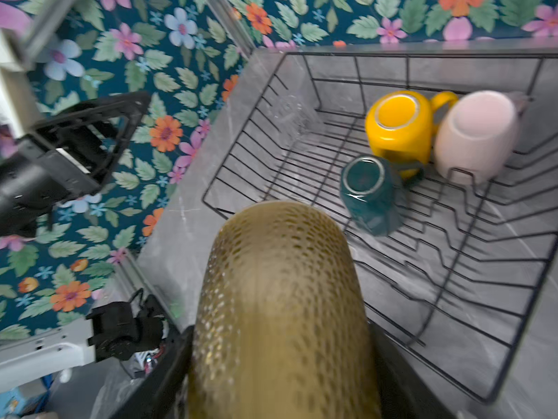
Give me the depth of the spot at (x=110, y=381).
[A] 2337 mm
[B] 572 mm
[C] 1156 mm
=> B
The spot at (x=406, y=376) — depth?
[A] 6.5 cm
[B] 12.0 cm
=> A
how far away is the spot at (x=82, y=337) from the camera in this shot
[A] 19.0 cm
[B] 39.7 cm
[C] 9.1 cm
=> B
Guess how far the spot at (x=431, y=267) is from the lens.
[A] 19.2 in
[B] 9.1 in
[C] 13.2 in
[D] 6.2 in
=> C
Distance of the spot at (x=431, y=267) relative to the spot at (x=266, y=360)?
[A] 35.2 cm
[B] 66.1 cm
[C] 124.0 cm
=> A
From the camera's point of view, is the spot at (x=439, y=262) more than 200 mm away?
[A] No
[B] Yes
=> B
